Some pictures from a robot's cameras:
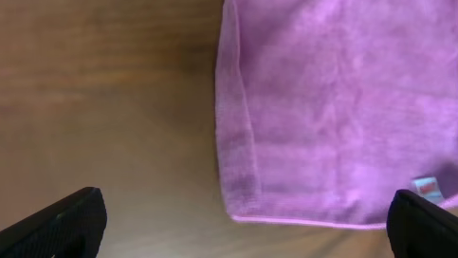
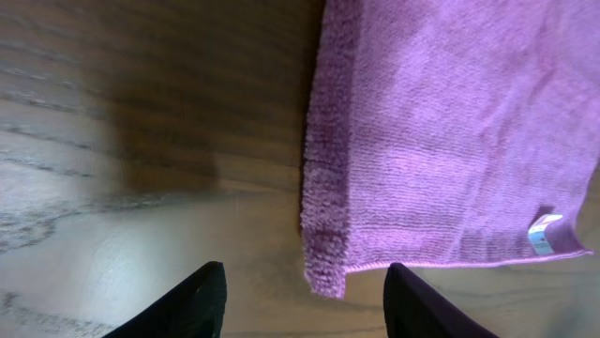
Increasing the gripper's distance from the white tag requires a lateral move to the left.
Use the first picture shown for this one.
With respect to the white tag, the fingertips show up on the left side of the frame.
